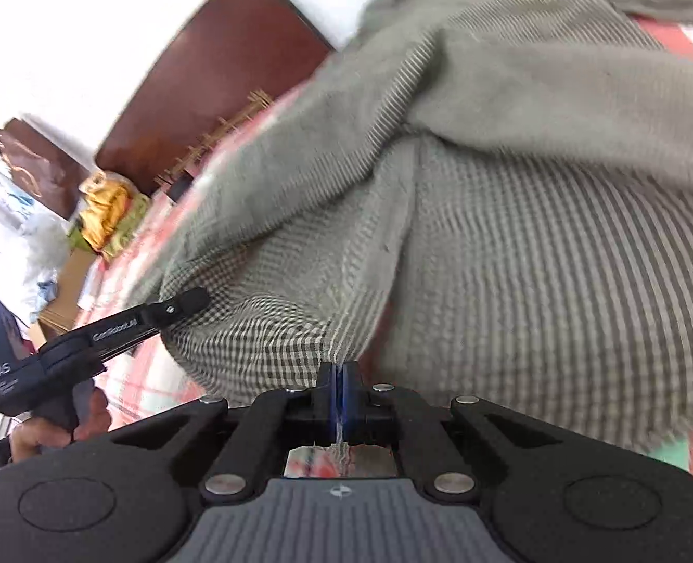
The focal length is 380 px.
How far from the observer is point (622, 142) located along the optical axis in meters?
0.138

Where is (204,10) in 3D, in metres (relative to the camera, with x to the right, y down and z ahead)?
(-0.249, -0.478, 0.530)

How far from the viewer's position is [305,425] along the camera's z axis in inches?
3.46

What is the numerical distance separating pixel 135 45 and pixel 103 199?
0.499 metres

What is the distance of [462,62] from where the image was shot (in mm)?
230

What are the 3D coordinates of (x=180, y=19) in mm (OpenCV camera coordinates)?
(-312, -494, 564)

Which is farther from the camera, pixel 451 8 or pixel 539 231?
pixel 451 8

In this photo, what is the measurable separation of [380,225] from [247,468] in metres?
0.207

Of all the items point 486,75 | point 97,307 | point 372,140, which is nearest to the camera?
point 486,75

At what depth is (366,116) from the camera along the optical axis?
0.284 m

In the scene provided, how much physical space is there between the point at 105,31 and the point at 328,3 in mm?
506

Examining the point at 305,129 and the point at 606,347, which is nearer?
the point at 606,347

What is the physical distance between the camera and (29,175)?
93.6cm

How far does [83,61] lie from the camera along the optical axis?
0.665 metres

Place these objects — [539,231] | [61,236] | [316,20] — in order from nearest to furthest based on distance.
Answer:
[539,231], [316,20], [61,236]

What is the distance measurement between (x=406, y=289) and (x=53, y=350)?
22.2 centimetres

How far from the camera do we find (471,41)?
22.8 cm

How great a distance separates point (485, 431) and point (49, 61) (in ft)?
3.801

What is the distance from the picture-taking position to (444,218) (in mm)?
224

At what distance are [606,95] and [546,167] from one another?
0.182 ft

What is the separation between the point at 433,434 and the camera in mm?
72

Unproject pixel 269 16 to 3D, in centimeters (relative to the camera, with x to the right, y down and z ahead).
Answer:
(-12.6, -44.2, 53.1)

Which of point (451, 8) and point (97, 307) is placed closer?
point (451, 8)
